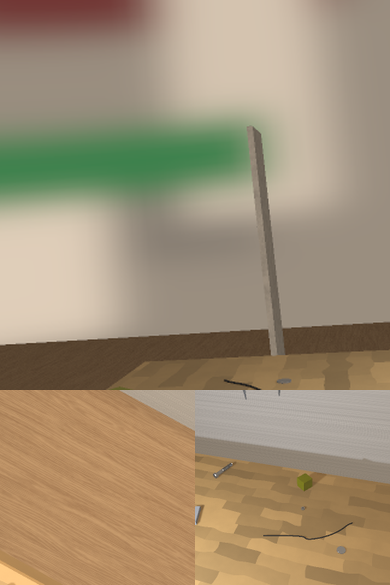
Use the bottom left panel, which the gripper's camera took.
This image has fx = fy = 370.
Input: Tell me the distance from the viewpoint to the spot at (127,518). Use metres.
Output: 1.029
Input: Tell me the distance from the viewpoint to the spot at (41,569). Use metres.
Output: 1.063
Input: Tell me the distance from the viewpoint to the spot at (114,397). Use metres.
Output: 1.039
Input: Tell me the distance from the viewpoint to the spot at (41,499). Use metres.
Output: 1.066
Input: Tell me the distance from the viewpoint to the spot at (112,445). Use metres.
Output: 1.038
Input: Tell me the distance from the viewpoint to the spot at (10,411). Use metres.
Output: 1.081
